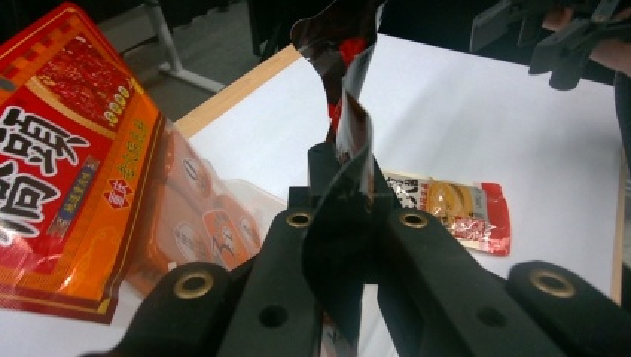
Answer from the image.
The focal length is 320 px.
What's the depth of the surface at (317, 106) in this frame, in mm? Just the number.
506
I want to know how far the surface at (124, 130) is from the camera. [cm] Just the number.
19.8
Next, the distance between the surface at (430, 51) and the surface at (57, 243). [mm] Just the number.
638
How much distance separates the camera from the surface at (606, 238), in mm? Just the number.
331
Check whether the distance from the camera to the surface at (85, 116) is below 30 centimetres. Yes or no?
Yes.
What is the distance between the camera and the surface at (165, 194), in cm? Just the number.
19.8
